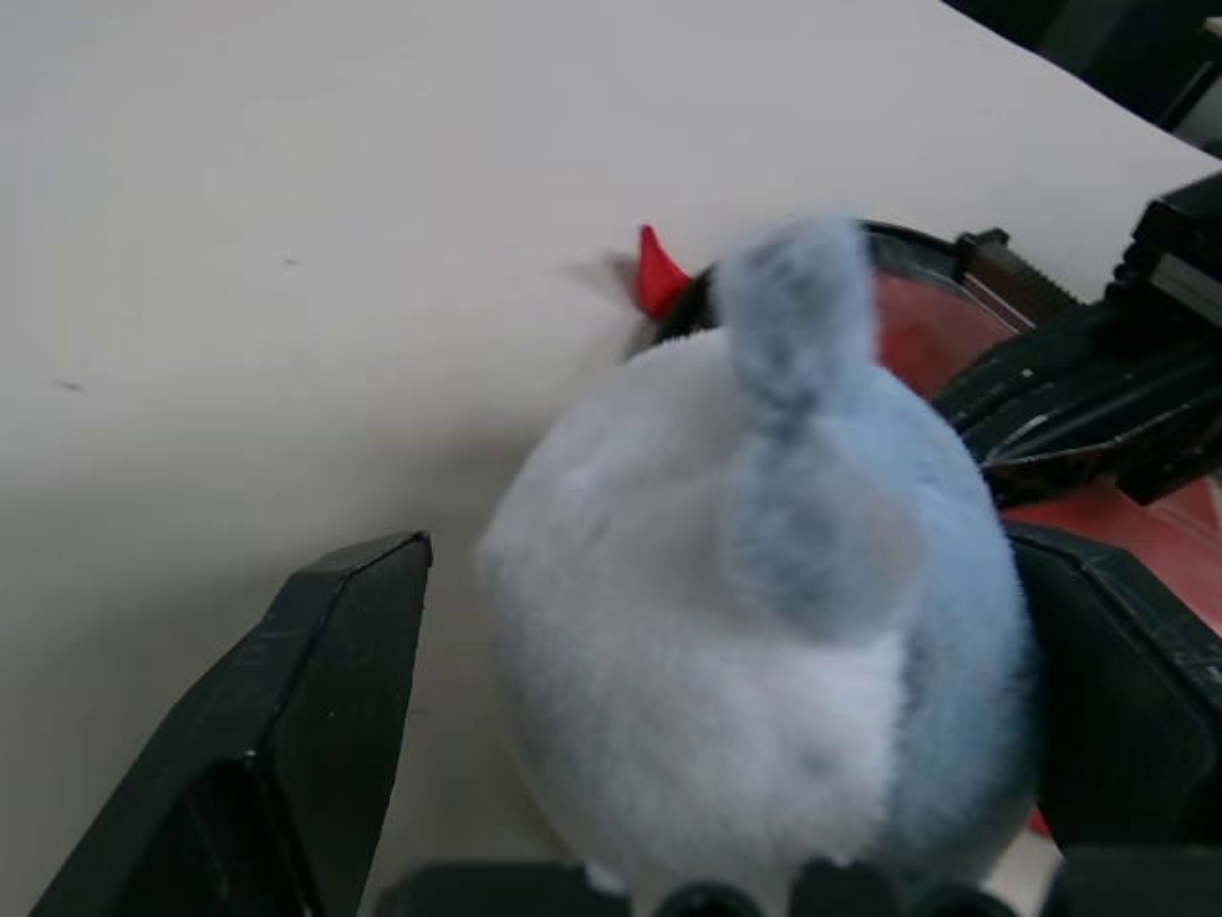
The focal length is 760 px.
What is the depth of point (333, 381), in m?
0.150
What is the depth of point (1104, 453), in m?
0.139
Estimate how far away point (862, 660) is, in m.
0.070
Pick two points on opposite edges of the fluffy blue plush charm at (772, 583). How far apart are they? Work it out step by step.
True size ~ 5.5 cm
Endpoints: (498, 657), (998, 523)
Size in pixels = sqrt((998 - 498)**2 + (657 - 523)**2) = 518 px
